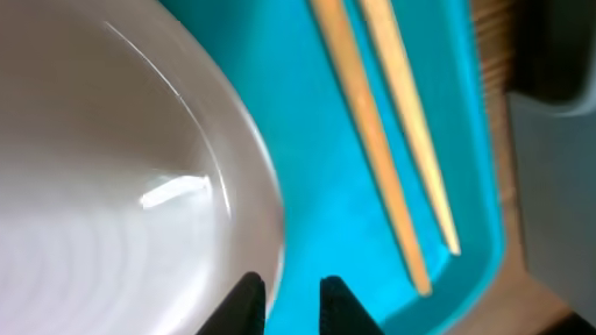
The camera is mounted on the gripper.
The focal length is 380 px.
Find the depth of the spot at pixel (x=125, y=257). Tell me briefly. 0.113 m, roughly.
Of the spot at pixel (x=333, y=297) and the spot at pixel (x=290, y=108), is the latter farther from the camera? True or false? True.
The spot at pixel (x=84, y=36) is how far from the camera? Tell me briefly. That's 0.080 m.
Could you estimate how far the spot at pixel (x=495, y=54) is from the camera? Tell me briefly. Roughly 0.126 m.
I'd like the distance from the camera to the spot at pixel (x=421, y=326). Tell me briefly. I'd say 0.192 m.
